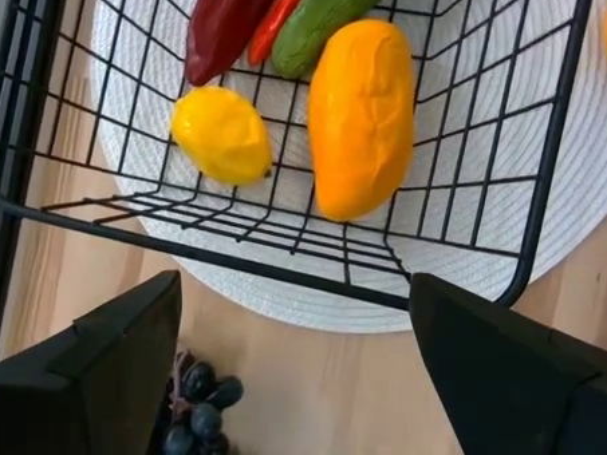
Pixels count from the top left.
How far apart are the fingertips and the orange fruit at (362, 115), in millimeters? 143 millimeters.
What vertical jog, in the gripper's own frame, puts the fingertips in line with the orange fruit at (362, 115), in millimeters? 28 millimeters up.
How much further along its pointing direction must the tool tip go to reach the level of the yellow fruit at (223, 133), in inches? 6.1 inches.
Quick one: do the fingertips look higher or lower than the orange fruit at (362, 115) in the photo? Lower.
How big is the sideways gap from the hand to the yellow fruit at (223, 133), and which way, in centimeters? 3.5 centimeters to the left.
